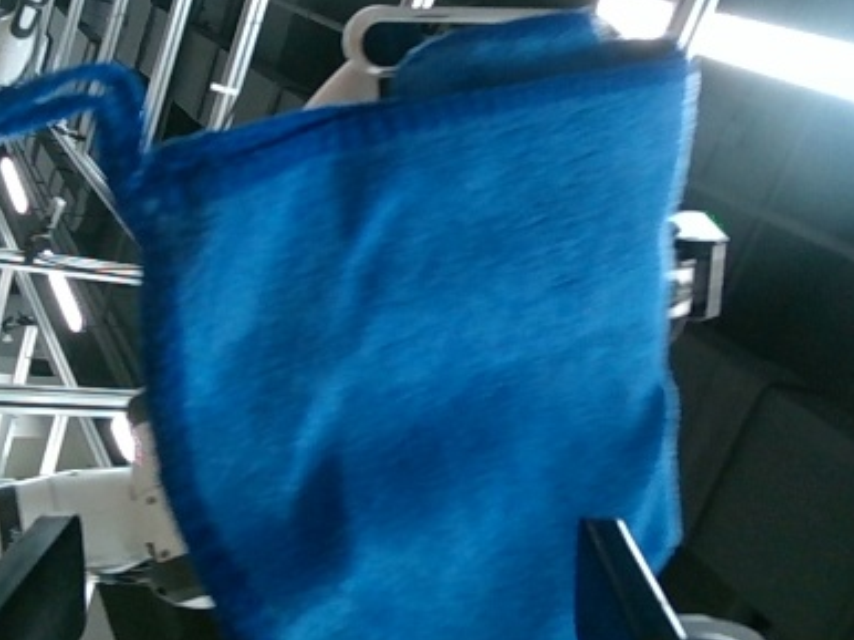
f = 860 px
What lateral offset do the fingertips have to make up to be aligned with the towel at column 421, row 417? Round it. right 0.02 m
